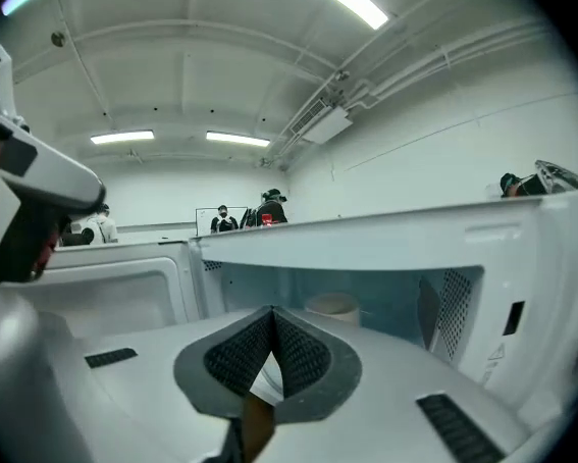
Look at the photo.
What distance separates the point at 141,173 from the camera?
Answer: 2.617 m
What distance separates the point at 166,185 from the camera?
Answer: 2.938 m
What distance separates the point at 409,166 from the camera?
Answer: 1.772 m
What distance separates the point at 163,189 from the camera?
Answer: 2.906 m
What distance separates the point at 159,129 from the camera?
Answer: 2.043 m
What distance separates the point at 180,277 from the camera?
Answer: 0.176 m
